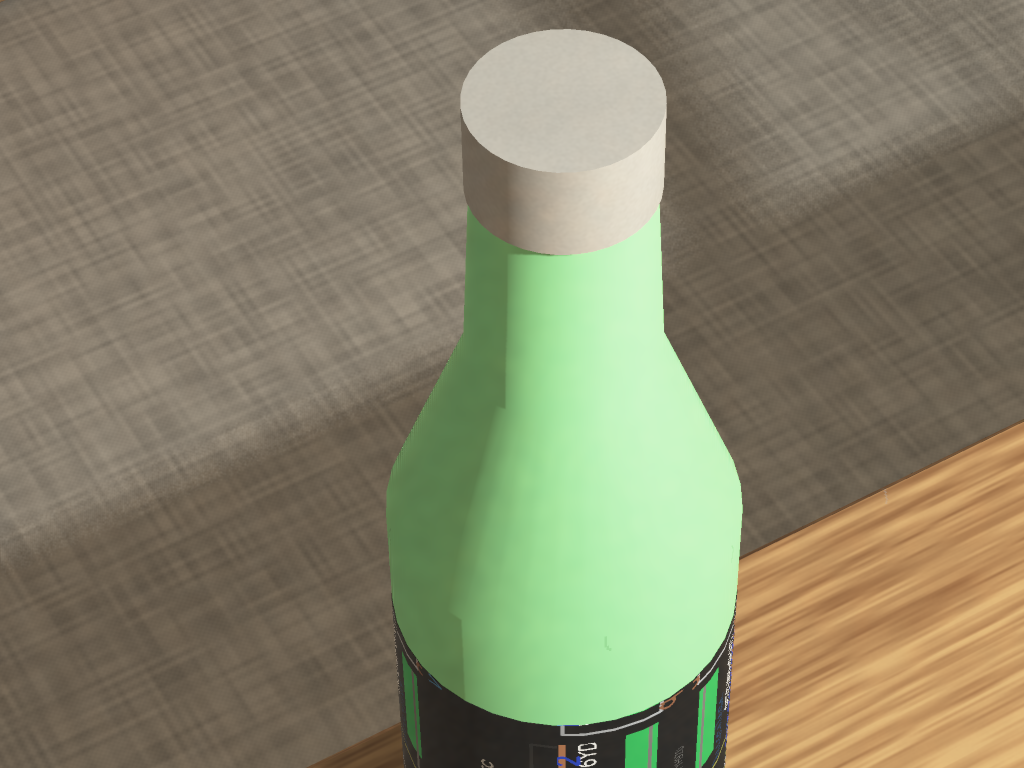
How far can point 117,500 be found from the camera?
1.47m

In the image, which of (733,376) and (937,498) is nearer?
(937,498)

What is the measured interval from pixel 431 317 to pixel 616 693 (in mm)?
1051

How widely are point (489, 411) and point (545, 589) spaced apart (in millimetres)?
32

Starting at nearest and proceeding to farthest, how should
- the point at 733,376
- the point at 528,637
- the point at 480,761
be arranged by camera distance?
the point at 528,637
the point at 480,761
the point at 733,376

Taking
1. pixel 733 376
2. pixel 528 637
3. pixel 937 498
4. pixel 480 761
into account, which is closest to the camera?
pixel 528 637

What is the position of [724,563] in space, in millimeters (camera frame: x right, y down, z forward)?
(35, 30, 502)

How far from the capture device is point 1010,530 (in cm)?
68.0

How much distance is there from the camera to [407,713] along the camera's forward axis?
0.54m

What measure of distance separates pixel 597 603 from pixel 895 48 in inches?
48.16

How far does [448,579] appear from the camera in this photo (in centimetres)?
49.4

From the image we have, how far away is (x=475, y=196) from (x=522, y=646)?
85mm

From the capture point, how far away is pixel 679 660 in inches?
19.95

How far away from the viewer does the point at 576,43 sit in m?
0.45

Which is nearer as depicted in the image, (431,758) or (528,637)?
(528,637)

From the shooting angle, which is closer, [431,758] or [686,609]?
[686,609]

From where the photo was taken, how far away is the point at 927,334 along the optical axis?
153.7 cm

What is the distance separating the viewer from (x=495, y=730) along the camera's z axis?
1.688 feet

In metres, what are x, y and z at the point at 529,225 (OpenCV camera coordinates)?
(0.003, -0.023, 0.441)

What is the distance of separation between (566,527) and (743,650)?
0.19 meters

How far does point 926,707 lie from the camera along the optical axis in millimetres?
649

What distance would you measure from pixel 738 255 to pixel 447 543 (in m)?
1.09

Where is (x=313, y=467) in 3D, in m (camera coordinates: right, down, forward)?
(-0.097, 0.041, 1.486)
